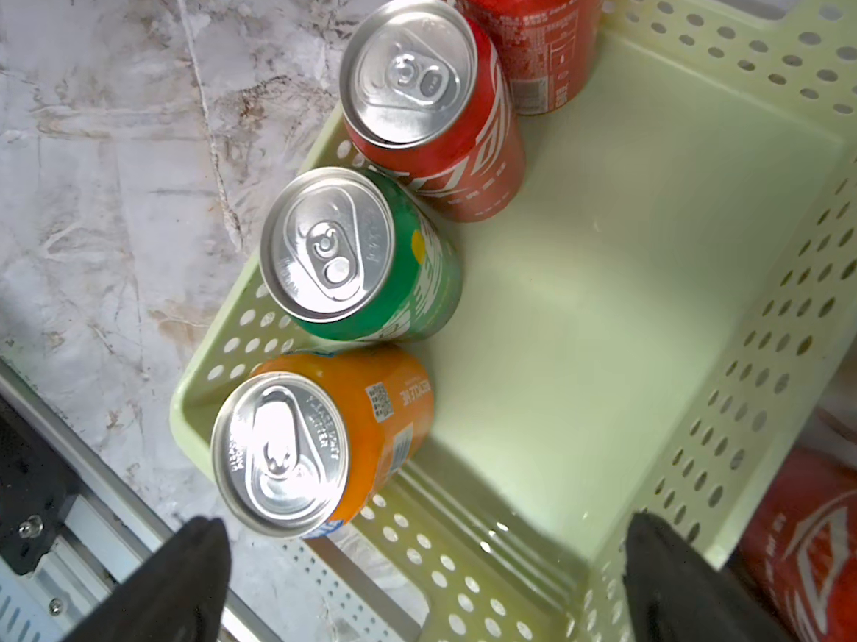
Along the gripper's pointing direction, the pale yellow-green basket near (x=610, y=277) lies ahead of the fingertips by 16.8 cm.
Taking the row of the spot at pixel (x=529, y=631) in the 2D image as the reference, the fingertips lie above it.
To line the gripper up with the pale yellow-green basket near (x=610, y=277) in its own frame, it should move 9.5 cm right and 3.7 cm down.
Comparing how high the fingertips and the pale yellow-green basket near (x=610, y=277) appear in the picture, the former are lower.
